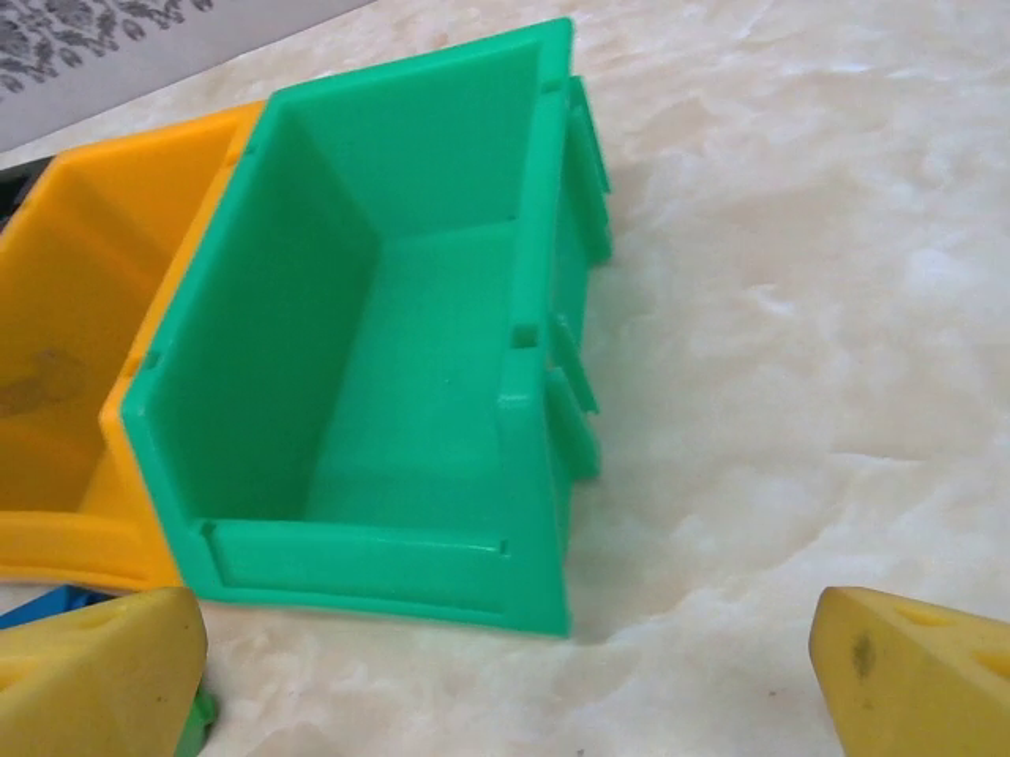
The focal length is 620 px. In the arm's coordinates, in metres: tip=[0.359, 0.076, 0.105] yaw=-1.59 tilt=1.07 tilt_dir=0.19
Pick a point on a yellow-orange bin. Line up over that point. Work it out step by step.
Yellow-orange bin: at (100, 243)
Spot straight below the gripper: (630, 692)
Error right in the picture ≈ -0.214 m
Error up in the picture ≈ 0.192 m
Picture right, in the arm's axes = (cos(yaw), sin(yaw)) = (cos(-1.59), sin(-1.59)) = (-0.019, -1.000)
Picture up, in the arm's axes = (-sin(yaw), cos(yaw)) = (1.000, -0.019)
Move = error right × picture right + error up × picture up = -0.214 × (-0.019, -1.000) + 0.192 × (1.000, -0.019) = (0.196, 0.210) m
Goal = tip + move = (0.359, 0.076) + (0.196, 0.210) = (0.555, 0.286) m
Length of the move = √(0.196² + 0.210²) = 0.287 m
Lined up already (within 0.02 m)? 0.287 ≥ 0.02, so no
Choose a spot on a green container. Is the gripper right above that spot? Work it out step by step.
Green container: at (359, 401)
Spot straight below the gripper: (630, 692)
Error right in the picture ≈ -0.094 m
Error up in the picture ≈ 0.109 m
Picture right, in the arm's axes = (cos(yaw), sin(yaw)) = (cos(-1.59), sin(-1.59)) = (-0.019, -1.000)
Picture up, in the arm's axes = (-sin(yaw), cos(yaw)) = (1.000, -0.019)
Move = error right × picture right + error up × picture up = -0.094 × (-0.019, -1.000) + 0.109 × (1.000, -0.019) = (0.111, 0.092) m
Goal = tip + move = (0.359, 0.076) + (0.111, 0.092) = (0.470, 0.168) m
Length of the move = √(0.111² + 0.092²) = 0.144 m
Lined up (within 0.02 m)? 0.144 ≥ 0.02, so no
